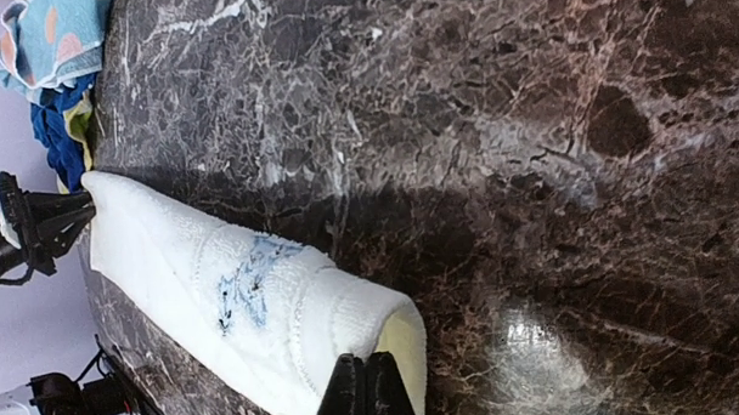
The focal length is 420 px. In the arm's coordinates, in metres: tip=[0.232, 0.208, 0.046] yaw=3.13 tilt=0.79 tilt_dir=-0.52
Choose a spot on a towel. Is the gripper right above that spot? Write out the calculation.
Towel: at (259, 305)
Spot straight below the gripper: (421, 333)
Gap right in the picture ≈ -0.060 m
Gap up in the picture ≈ -0.005 m (measured in the arm's xy plane; from this camera angle, the point appears above the landing spot)
Picture right, in the arm's axes = (cos(yaw), sin(yaw)) = (cos(3.13), sin(3.13)) = (-1.000, 0.012)
Picture up, in the arm's axes = (-sin(yaw), cos(yaw)) = (-0.012, -1.000)
Move = gap right · picture right + gap up · picture up = -0.060 · (-1.000, 0.012) + (-0.005) · (-0.012, -1.000) = (0.060, 0.004) m
New position = tip + move = (0.232, 0.208) + (0.060, 0.004) = (0.292, 0.212) m
Distance to move = √(0.060² + 0.004²) = 0.060 m
Lined up (within 0.02 m)? 0.060 ≥ 0.02, so no
